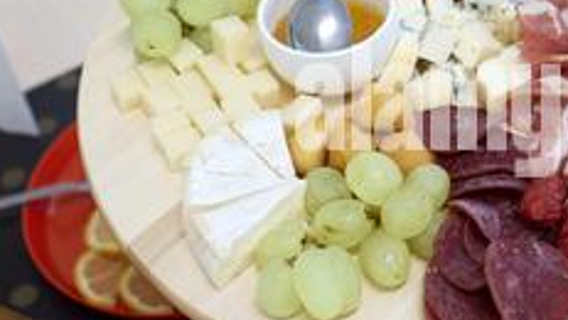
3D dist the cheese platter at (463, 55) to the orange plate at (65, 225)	25.6 centimeters
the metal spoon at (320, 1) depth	79.9 centimeters
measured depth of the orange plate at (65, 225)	88.6 centimeters
